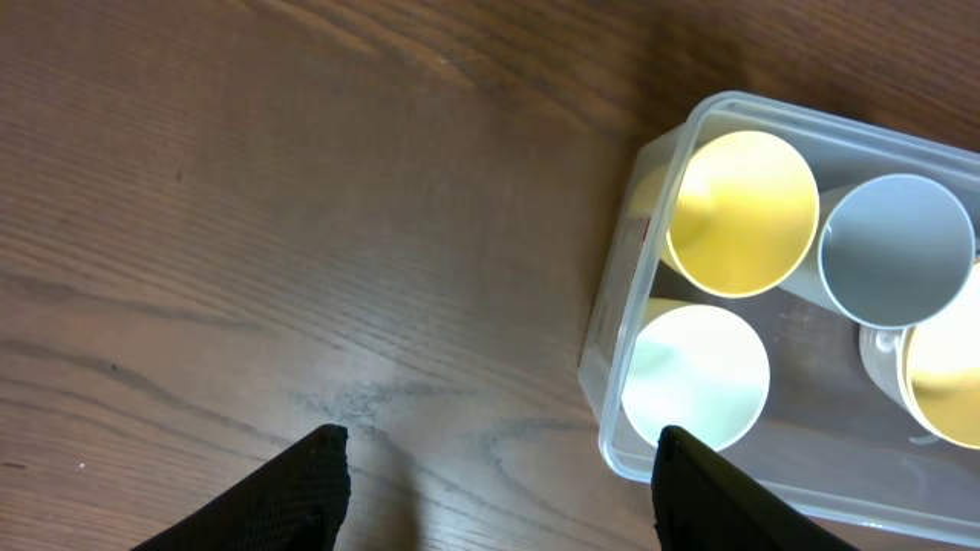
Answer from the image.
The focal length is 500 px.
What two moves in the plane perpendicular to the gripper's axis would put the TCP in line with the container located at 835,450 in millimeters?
245 mm right, then 196 mm down
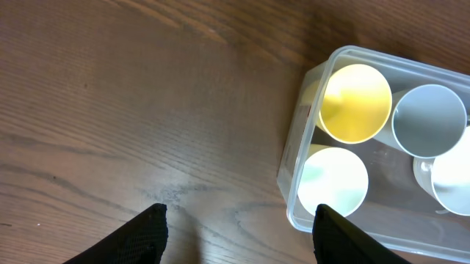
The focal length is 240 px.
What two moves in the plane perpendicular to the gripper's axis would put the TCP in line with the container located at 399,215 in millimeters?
243 mm right, then 196 mm down
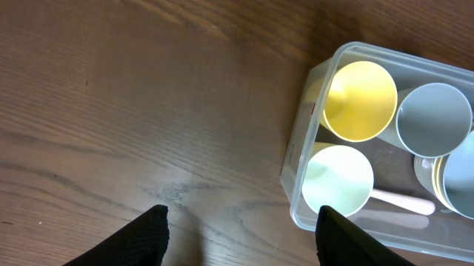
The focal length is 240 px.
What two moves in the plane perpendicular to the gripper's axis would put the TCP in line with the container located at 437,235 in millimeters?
258 mm right, then 183 mm down
